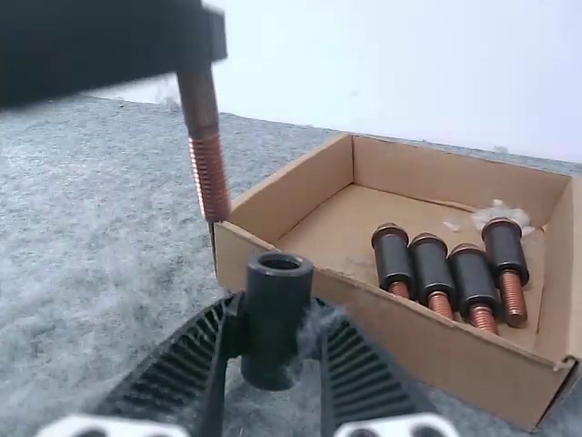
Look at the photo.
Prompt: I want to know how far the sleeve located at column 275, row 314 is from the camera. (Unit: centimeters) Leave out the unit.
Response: 10.9

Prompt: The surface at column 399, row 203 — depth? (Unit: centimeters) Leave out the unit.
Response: 29.8

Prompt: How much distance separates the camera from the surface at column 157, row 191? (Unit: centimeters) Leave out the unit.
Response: 30.8

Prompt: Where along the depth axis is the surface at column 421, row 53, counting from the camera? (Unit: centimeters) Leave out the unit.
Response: 35.3

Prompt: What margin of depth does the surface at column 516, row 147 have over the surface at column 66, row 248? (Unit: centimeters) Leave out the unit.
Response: 11.4

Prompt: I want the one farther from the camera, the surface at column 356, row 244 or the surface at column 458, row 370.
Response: surface at column 356, row 244

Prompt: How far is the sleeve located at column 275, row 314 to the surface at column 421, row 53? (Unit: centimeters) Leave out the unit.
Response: 31.6

